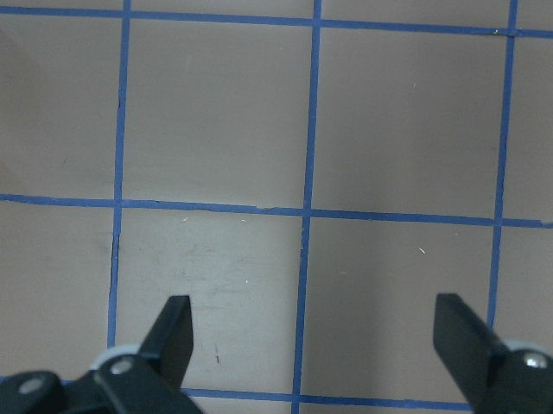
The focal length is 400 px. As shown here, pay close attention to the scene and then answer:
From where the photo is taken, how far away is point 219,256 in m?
0.512

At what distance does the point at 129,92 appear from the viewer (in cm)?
50.8

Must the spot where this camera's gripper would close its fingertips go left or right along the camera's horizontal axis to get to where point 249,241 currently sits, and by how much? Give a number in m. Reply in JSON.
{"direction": "left", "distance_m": 0.055}

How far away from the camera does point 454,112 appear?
504mm

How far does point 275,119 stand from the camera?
507mm

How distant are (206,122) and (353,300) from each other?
0.954ft

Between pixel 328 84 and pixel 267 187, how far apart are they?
151 mm

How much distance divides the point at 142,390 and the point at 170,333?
0.098 feet

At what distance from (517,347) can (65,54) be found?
681 millimetres

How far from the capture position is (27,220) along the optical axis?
51.4cm

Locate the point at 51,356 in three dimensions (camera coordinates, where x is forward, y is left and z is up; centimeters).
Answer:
(51.7, 29.8, -19.4)

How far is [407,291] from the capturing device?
0.510 m

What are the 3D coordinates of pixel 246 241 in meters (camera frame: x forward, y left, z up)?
(0.511, 0.047, -0.045)

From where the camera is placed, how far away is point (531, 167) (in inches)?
19.86

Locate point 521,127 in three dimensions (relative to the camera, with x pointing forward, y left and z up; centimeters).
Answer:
(50.4, -29.7, 9.8)

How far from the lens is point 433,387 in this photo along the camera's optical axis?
0.512 metres

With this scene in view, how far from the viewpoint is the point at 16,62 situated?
1.671 ft

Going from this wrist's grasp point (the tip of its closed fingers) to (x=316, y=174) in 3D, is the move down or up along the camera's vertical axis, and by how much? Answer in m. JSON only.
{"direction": "up", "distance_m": 0.078}

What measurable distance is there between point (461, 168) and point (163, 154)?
37.5cm

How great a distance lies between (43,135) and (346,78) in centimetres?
39.0

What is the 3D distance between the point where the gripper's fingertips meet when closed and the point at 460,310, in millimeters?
55

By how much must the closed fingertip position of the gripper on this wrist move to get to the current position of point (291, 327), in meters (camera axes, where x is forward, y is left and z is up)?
(0.353, 0.001, -0.116)
